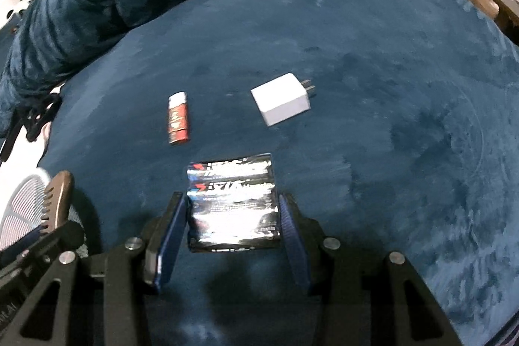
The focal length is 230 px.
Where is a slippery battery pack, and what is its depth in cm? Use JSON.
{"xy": [233, 202], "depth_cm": 11.3}
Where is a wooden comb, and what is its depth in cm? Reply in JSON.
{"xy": [58, 202], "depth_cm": 11.9}
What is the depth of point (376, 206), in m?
0.15
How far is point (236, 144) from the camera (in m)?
0.23
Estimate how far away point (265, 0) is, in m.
0.38
